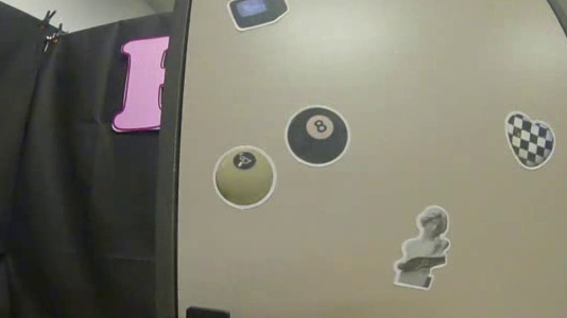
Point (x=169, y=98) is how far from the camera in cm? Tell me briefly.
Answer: Looking through the camera, point (x=169, y=98) is about 25.7 cm away.
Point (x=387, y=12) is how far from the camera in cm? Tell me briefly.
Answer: Looking through the camera, point (x=387, y=12) is about 25.0 cm away.
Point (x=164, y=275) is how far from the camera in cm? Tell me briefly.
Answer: Looking through the camera, point (x=164, y=275) is about 22.5 cm away.
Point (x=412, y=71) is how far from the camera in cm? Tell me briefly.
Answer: Looking through the camera, point (x=412, y=71) is about 23.7 cm away.
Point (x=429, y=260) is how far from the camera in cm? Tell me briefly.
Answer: Looking through the camera, point (x=429, y=260) is about 20.7 cm away.
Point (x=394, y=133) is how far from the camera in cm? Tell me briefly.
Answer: Looking through the camera, point (x=394, y=133) is about 22.9 cm away.
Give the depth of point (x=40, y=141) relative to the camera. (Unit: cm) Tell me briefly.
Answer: The depth of point (x=40, y=141) is 75.9 cm.
